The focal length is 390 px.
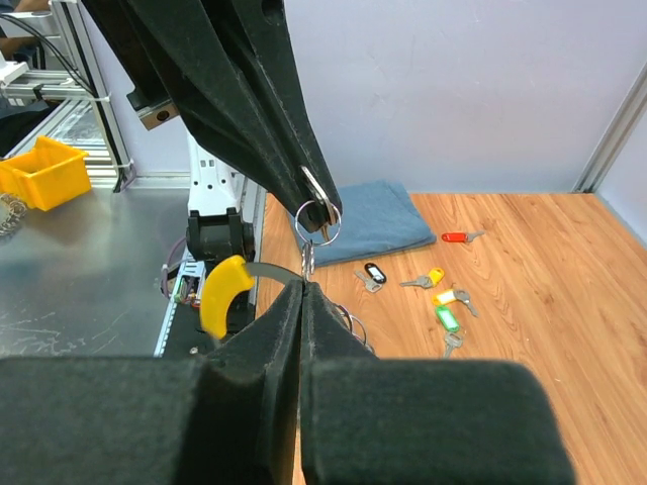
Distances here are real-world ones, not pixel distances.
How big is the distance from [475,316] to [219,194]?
1.360ft

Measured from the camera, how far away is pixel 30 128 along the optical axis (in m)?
1.16

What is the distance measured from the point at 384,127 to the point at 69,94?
91.1 centimetres

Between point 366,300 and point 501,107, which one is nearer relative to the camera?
point 366,300

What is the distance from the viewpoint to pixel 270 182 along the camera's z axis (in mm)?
170

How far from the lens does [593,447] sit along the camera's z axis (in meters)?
0.46

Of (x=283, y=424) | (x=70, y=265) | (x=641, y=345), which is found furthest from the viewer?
(x=70, y=265)

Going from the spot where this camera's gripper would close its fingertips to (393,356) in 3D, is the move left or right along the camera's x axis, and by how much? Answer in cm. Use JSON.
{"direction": "right", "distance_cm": 10.8}

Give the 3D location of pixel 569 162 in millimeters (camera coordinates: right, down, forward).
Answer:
(551, -172, 861)

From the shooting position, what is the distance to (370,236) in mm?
694

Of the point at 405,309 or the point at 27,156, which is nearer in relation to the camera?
the point at 405,309

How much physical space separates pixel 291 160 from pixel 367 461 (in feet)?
0.44

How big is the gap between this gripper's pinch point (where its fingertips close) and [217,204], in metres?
0.38

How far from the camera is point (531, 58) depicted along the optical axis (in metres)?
0.71

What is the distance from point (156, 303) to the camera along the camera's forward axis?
1.939ft

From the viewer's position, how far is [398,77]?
72.6cm

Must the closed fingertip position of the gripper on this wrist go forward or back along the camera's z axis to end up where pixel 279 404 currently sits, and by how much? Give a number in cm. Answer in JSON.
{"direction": "back", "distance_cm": 9.1}

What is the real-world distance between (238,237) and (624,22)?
2.472 ft

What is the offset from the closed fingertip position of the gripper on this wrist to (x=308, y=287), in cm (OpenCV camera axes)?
(0.2, -0.3, -1.2)

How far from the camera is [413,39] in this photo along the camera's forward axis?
0.68m

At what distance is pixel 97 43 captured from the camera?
661 mm

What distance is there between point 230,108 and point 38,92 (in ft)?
4.20

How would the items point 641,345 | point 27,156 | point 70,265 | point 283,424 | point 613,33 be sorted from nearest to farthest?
point 283,424, point 641,345, point 70,265, point 613,33, point 27,156

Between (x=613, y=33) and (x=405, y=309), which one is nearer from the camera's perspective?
(x=405, y=309)

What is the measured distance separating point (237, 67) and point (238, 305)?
1.591 feet

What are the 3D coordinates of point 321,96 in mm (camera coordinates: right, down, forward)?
(3, -272, 744)

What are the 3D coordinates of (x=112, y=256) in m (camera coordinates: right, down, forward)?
(-0.351, 0.027, 0.662)
